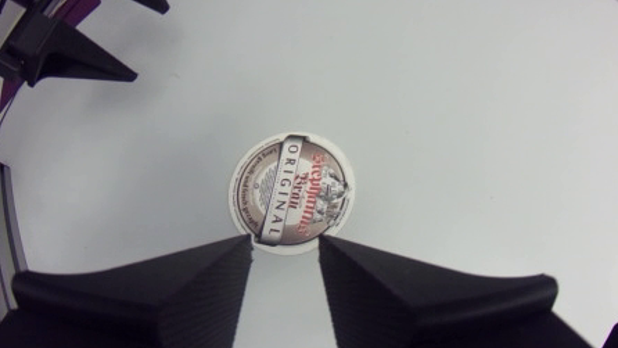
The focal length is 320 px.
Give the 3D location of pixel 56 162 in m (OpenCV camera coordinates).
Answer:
(-0.333, -0.010, 0.319)

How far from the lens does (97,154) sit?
305 mm

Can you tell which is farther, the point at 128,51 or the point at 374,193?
the point at 128,51

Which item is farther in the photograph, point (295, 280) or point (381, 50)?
point (381, 50)

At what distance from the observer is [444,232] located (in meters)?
0.211

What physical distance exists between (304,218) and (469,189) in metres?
0.128

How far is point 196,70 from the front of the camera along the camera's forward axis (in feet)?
1.040

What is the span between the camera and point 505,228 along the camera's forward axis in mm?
202

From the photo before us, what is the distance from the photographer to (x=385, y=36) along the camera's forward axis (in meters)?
0.284

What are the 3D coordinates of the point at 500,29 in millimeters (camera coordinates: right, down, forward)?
(206, -148, 264)

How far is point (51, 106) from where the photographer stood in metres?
0.374

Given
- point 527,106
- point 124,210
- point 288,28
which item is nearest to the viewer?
point 527,106

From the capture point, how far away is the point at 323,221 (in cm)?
23.0

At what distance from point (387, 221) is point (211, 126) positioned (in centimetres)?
17.8

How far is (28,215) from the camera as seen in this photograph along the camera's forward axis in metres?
0.300

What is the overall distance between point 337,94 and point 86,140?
1.000 feet

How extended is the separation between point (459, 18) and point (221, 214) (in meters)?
0.304

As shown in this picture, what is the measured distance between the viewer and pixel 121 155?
29.5 centimetres

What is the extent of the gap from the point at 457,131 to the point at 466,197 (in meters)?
0.056

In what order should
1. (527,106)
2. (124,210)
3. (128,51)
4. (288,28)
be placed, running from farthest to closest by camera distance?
(128,51) → (288,28) → (124,210) → (527,106)

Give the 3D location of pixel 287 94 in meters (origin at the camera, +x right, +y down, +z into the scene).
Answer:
(-0.019, -0.071, 0.279)

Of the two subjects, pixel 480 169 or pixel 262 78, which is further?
pixel 262 78

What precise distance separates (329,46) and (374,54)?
46 mm
